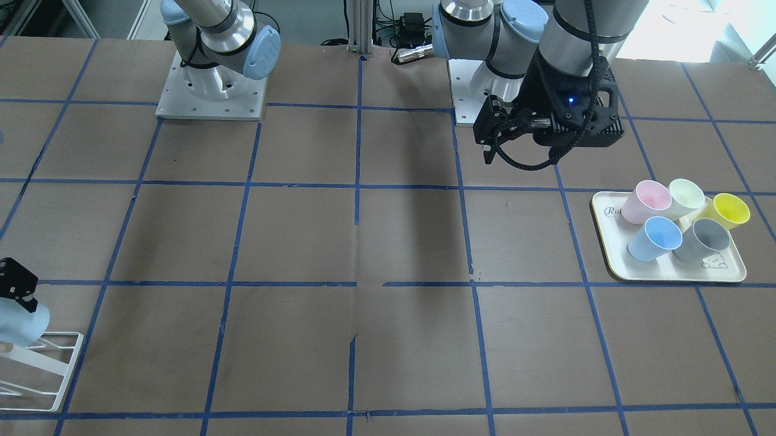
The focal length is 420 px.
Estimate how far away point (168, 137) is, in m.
1.016
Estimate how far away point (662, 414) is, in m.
0.757
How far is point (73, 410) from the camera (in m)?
0.716
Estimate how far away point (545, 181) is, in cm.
99.9
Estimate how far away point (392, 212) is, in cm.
94.1
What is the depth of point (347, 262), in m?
0.873
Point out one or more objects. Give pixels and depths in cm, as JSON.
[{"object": "pink cup on tray", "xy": [649, 197], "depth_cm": 93.7}, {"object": "pale green cup on tray", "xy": [685, 197], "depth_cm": 93.8}, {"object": "yellow cup on tray", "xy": [725, 208], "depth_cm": 92.4}, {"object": "blue cup on tray", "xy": [659, 236], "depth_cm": 89.5}, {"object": "white plastic tray", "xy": [727, 264], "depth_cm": 90.9}, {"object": "grey cup on tray", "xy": [704, 237], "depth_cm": 88.8}]
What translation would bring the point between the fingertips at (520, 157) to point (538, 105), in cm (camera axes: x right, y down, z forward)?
-1.7, -3.8, -11.8
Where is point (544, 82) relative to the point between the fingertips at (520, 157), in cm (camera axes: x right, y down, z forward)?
-2.0, -5.5, -14.5
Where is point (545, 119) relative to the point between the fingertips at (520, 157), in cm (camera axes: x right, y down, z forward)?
-2.8, -1.1, -16.9
